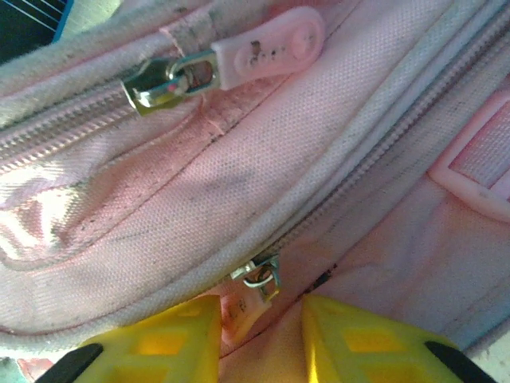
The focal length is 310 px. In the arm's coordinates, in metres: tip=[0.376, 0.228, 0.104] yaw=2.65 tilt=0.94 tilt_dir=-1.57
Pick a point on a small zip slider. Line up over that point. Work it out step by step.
Small zip slider: pixel (260, 275)
Spot straight below the gripper: (260, 310)
Gap right in the image: about 0.006 m
Gap up in the image: about 0.010 m
Image right, in the arm's axes = (cos(yaw), sin(yaw)) = (cos(2.65), sin(2.65)) = (-0.882, 0.472)
Image up, in the arm's axes = (-sin(yaw), cos(yaw)) = (-0.472, -0.882)
Move = gap right * image right + gap up * image up = 0.006 * (-0.882, 0.472) + 0.010 * (-0.472, -0.882) = (-0.010, -0.006) m
Target = tip + move = (0.376, 0.228) + (-0.010, -0.006) = (0.366, 0.222) m
Length of the move = sqrt((-0.010)^2 + (-0.006)^2) = 0.012 m
Already lined up (within 0.02 m)? 0.012 < 0.02, so yes
